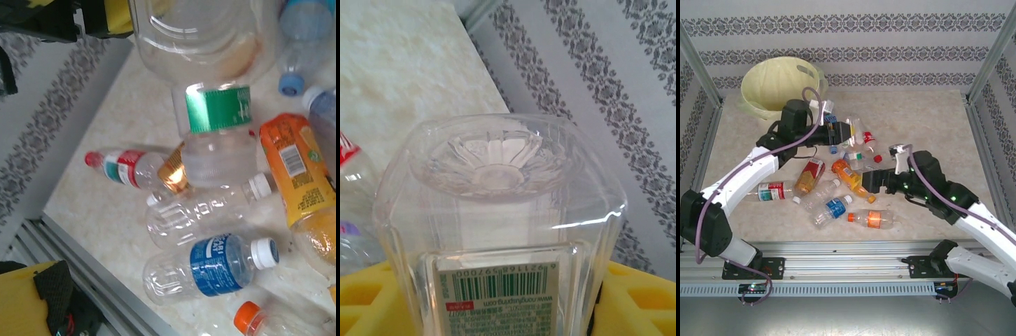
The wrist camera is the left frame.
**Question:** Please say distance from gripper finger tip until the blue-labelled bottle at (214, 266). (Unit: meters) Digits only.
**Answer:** 0.205

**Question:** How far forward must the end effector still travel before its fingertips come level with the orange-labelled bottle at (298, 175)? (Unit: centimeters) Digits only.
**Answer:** 18.0

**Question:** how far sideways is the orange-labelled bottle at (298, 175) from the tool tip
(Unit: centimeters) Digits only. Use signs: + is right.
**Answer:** +9.6

